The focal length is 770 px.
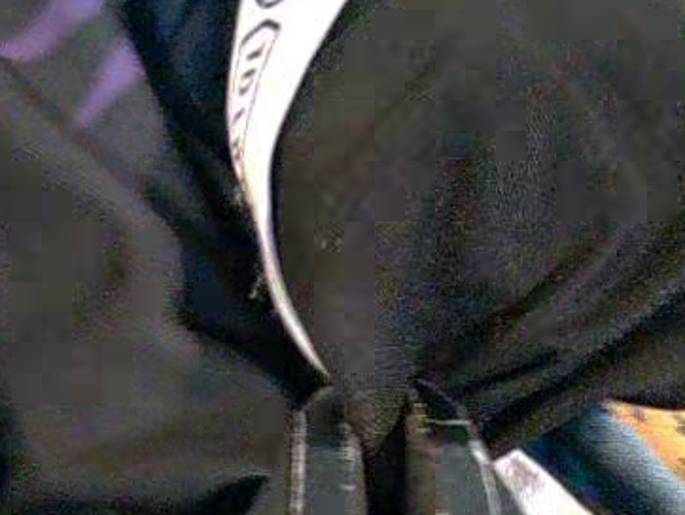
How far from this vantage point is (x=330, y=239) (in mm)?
92

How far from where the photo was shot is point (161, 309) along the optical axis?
10.3cm

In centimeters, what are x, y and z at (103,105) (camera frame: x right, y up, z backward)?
(-3.6, 2.3, -11.6)

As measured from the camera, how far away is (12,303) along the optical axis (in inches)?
4.19

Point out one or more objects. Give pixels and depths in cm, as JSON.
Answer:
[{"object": "black garment", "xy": [540, 216], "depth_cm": 9.5}]

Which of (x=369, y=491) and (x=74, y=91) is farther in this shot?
(x=74, y=91)

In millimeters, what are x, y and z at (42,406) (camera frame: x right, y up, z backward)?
(-40, -20, -101)

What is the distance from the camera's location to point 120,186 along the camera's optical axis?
11.0 cm

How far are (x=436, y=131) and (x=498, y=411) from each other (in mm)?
36

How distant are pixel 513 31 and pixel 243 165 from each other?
0.038 m

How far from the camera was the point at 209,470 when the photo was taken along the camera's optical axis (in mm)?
97

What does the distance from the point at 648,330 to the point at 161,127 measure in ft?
0.244

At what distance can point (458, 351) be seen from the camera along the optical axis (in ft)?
0.306

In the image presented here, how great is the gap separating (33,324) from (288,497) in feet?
0.169

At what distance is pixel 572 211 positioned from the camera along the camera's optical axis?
0.095 meters

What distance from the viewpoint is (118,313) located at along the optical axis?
103 millimetres
